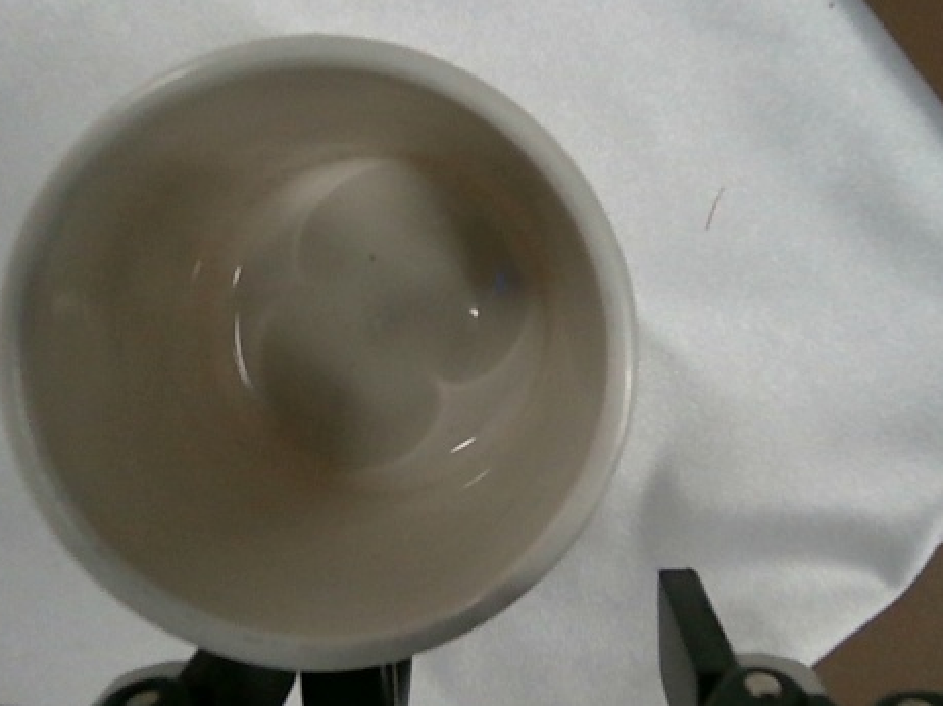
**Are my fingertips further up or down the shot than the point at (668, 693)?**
up

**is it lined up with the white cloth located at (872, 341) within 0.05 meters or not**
no

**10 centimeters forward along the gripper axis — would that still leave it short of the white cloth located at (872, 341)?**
no

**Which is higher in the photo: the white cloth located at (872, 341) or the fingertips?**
the white cloth located at (872, 341)

